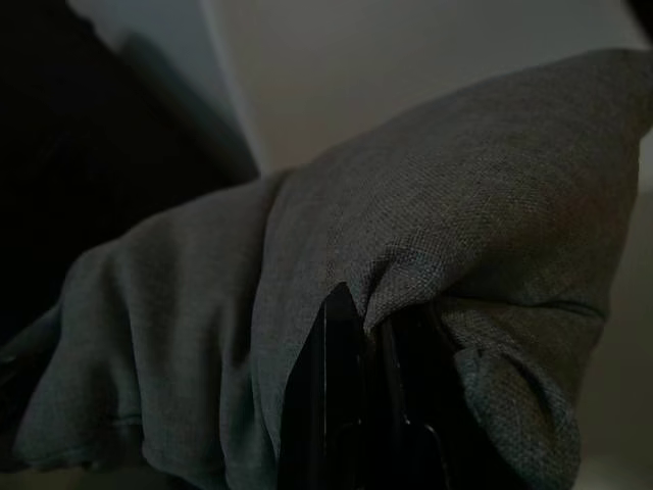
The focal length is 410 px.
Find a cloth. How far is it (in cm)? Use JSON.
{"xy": [429, 236], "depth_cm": 8.6}
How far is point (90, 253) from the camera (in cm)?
17.5
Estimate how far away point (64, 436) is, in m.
0.15
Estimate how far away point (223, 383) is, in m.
0.14
